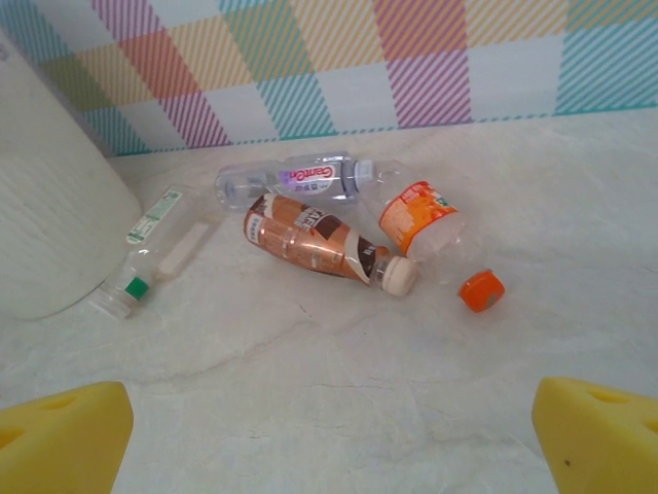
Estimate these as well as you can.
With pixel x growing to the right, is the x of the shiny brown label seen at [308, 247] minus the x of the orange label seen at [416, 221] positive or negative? negative
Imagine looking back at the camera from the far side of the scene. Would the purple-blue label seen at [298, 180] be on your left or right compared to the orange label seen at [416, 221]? right
